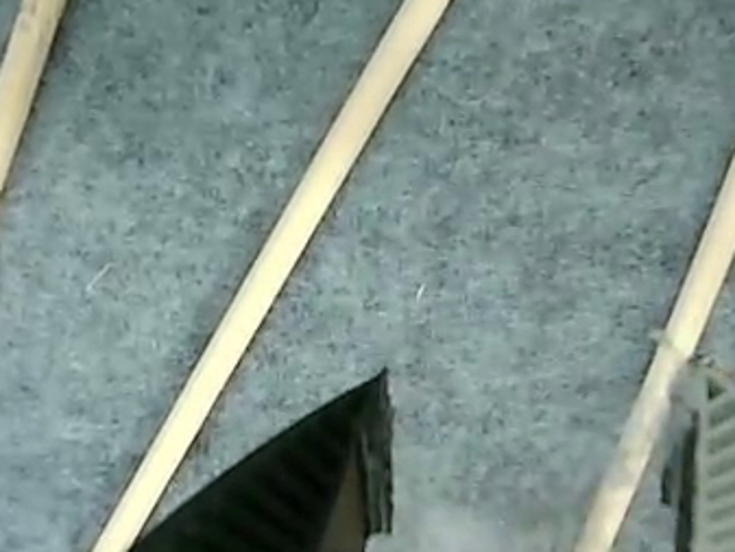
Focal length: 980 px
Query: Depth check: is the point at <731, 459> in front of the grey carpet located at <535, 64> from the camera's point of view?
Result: yes
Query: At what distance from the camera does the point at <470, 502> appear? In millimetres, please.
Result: The camera is 180 mm from the point at <470, 502>.
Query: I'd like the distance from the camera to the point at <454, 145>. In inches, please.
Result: Its depth is about 6.2 in.
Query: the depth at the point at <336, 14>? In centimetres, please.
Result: Somewhere near 15.1 cm.
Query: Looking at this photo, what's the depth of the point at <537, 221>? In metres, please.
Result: About 0.159 m from the camera.
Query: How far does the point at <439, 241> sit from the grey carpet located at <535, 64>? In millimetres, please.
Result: It's about 33 mm.
